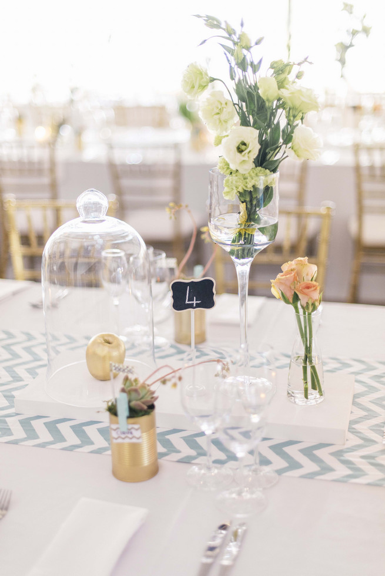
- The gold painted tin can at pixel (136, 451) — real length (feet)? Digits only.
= 0.3
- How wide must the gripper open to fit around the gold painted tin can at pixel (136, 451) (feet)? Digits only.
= 0.2
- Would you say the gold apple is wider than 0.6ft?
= no
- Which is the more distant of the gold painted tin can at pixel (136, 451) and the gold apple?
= gold apple
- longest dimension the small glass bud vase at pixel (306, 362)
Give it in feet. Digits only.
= 0.4
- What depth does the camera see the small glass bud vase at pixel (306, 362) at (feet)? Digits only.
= 4.4
